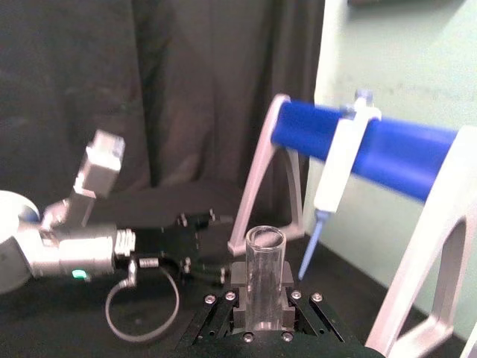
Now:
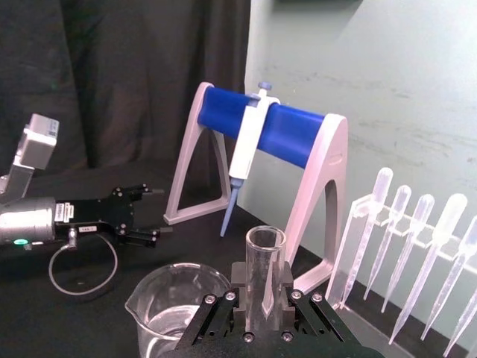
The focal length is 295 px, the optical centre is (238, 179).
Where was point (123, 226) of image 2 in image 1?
[187, 261]
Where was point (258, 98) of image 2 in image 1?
[353, 110]
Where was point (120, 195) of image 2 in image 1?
[185, 224]
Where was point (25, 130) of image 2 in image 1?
[87, 149]
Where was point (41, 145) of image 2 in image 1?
[103, 169]
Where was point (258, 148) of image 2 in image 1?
[353, 171]
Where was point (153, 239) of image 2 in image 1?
[222, 279]
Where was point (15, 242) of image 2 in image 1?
[73, 273]
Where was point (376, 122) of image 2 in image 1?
out of view
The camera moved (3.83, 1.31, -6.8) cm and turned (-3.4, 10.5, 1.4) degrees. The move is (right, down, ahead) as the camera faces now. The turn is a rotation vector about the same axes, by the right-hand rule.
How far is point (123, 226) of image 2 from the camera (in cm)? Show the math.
In image 1: (187, 261)
Lens distortion: small
Without the rotation = (187, 261) rotated by (3.4, -10.5, -1.4) degrees = (132, 248)
Disparity in y = 248 - 226 = 22 px
Pixels from centre = 248 - 179 = 69 px
Depth = (focal length * move down - pixels from centre * move ahead) / disparity = (295 * 1.31 - 69 * (-6.8)) / 22 = (386.45 - (-469.2)) / 22 = 855.65 / 22 = 38.9 cm
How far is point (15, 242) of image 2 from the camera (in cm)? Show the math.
In image 1: (73, 273)
Lens distortion: small
Without the rotation = (73, 273) rotated by (3.4, -10.5, -1.4) degrees = (0, 270)
Disparity in y = 270 - 242 = 28 px
Pixels from centre = 270 - 179 = 91 px
Depth = (focal length * move down - pixels from centre * move ahead) / disparity = (295 * 1.31 - 91 * (-6.8)) / 28 = (386.45 - (-618.8)) / 28 = 1005.25 / 28 = 35.9 cm
